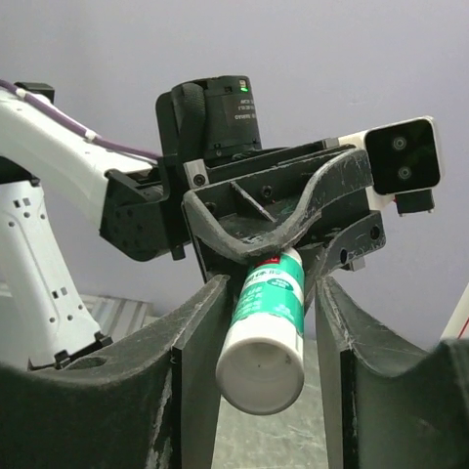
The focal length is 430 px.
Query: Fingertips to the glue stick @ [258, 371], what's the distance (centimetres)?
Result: Around 4.9 cm, I'd say.
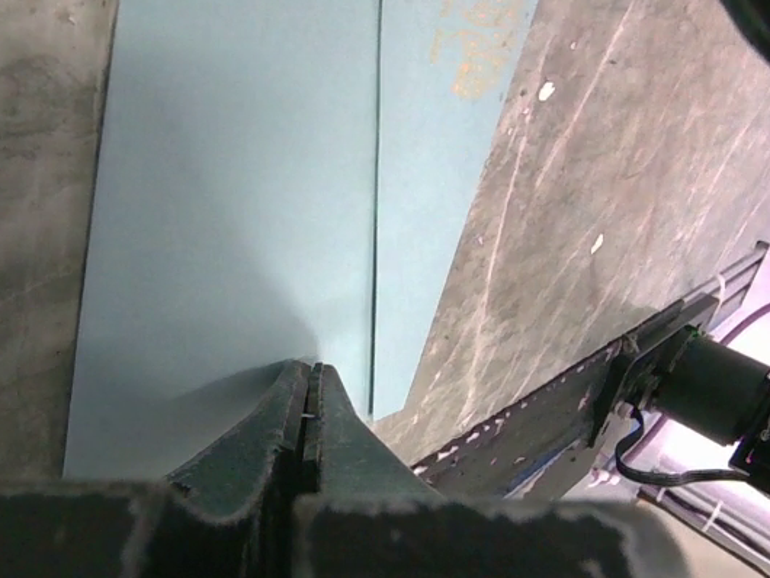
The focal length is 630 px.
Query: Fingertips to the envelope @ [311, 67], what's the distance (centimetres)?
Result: Around 6.9 cm, I'd say.
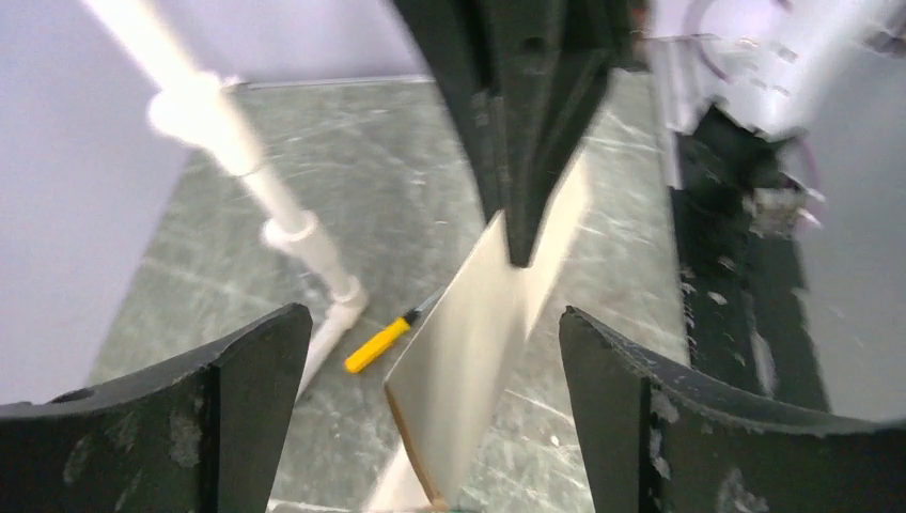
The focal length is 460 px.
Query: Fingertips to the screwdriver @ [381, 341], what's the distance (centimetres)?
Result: Around 38.2 cm, I'd say.
